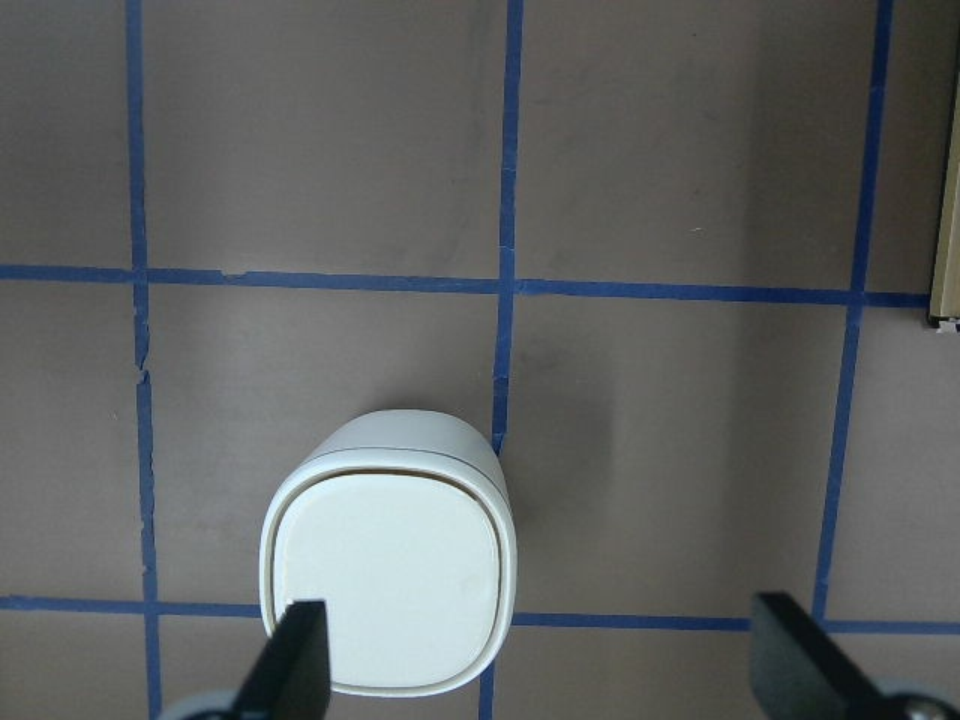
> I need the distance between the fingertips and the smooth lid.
198 millimeters.
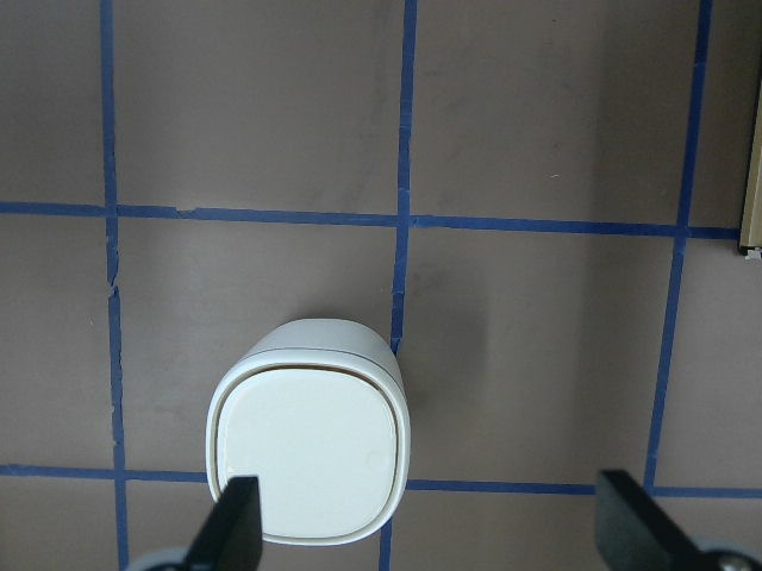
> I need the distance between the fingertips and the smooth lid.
197 millimeters.
